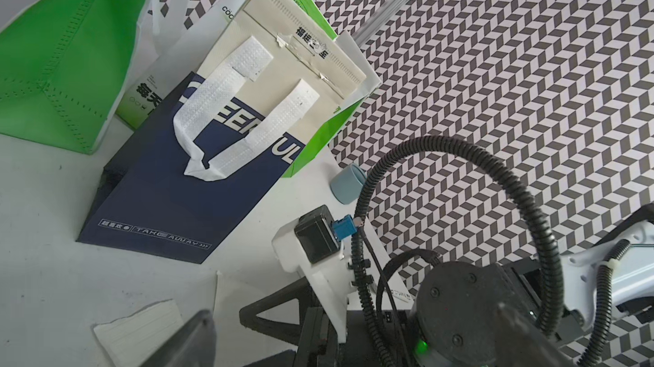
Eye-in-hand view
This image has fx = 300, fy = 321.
Aiming the end effector at the green bag @ <34, 58> requires, in the camera image, a move up.
In this image, the navy bag @ <181, 183> sits on the gripper's left.
Projected onto the approach axis, the distance from the fingertips to the green bag @ <34, 58> comes to 19.8 cm.
The green bag @ <34, 58> lies to the gripper's left.
Counting only the direction the gripper points, the navy bag @ <181, 183> is ahead of the jaw tips by 17.3 cm.
